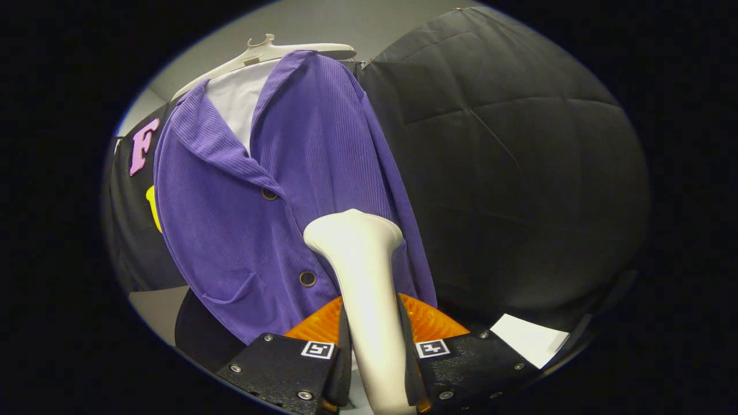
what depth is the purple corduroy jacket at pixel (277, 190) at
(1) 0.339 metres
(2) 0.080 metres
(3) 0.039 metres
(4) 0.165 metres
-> 4
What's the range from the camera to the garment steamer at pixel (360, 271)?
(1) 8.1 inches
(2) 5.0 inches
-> 2
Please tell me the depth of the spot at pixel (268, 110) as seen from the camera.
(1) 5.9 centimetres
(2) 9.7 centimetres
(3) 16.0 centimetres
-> 3
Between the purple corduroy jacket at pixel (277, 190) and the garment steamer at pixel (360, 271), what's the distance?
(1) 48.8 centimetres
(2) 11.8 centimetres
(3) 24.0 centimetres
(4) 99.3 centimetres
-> 2
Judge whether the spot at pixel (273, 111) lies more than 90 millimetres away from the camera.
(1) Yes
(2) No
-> 1
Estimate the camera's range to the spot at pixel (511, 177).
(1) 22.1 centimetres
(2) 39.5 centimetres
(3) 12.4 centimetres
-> 2
